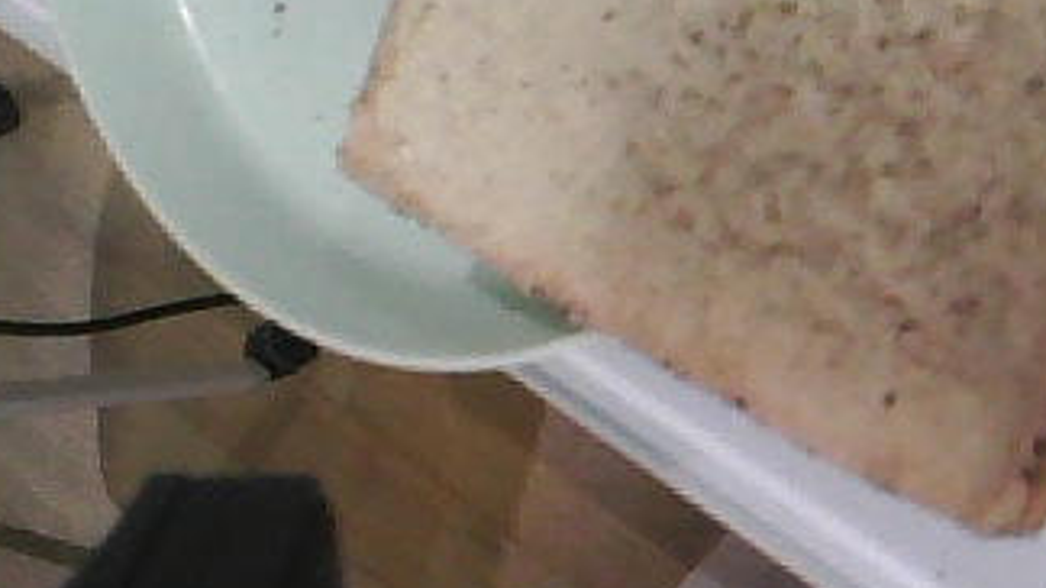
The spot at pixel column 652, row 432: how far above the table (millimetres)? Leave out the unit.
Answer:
0
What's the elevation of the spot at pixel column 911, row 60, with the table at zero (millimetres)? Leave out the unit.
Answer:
36
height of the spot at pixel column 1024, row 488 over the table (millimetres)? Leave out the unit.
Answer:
40
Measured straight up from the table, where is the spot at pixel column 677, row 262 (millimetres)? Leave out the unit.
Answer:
37
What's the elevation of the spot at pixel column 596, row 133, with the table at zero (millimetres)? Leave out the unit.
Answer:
34
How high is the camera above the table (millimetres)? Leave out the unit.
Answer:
176
